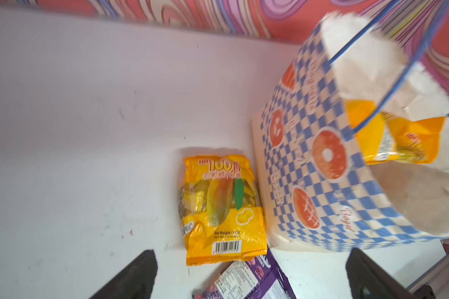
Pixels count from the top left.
**Question:** Looking at this frame, how far are the fingertips from the yellow packet at (220, 209)?
**Answer:** Approx. 22.0 centimetres.

**Question:** Looking at this frame, how far are the fingertips from the purple snack packet at (250, 296)?
**Answer:** Approx. 28.0 centimetres.

